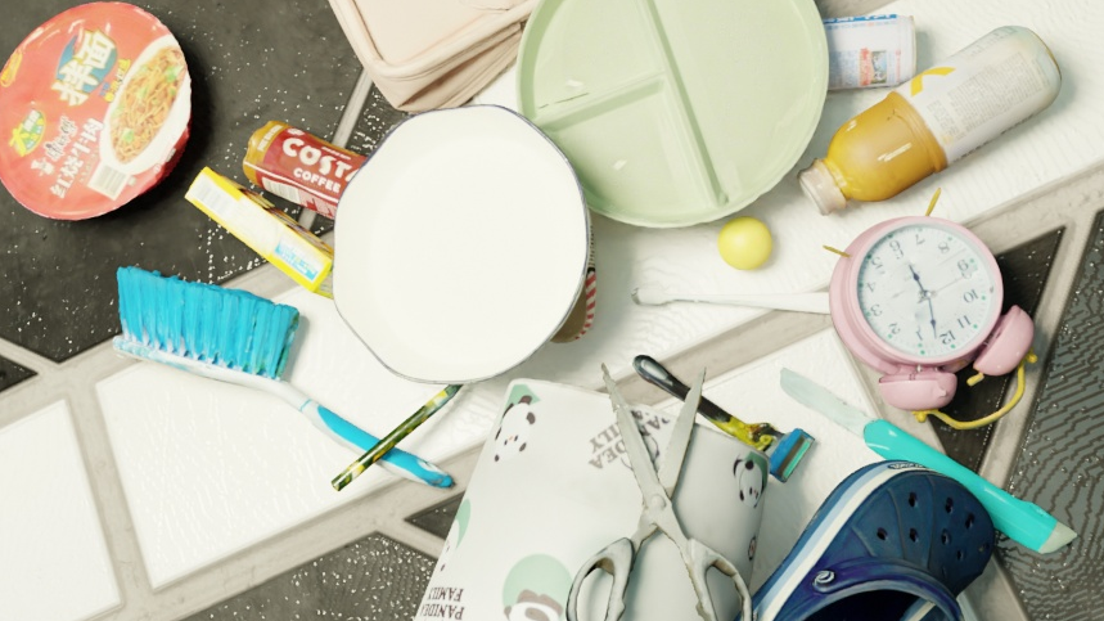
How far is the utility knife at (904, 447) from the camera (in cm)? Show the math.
Edges: (780, 383), (1065, 546)
Real size across the line of sight ≈ 23.0 cm
Apparent size = √((1065 − 780)² + (546 − 383)²) = 328 px
Focal length ≈ 1180 px
Distance from the camera = focal length × real size ÷ apparent size = 1180 × 23.0 ÷ 328 = 82.7 cm
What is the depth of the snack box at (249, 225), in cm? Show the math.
Edges: (194, 179), (330, 280)
Real size across the line of sight ≈ 13.5 cm
Apparent size = √((330 − 194)² + (280 − 179)²) = 169 px
Distance from the camera = focal length × real size ÷ apparent size = 1180 × 13.5 ÷ 169 = 94.3 cm
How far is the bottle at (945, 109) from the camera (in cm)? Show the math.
Edges: (808, 198), (1051, 51)
Real size across the line of sight ≈ 20.3 cm
Apparent size = √((1051 − 808)² + (198 − 51)²) = 284 px
Distance from the camera = focal length × real size ÷ apparent size = 1180 × 20.3 ÷ 284 = 84.3 cm
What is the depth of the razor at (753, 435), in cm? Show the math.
Edges: (641, 354), (796, 470)
Real size across the line of sight ≈ 14.1 cm
Apparent size = √((796 − 641)² + (470 − 354)²) = 194 px
Distance from the camera = focal length × real size ÷ apparent size = 1180 × 14.1 ÷ 194 = 85.8 cm
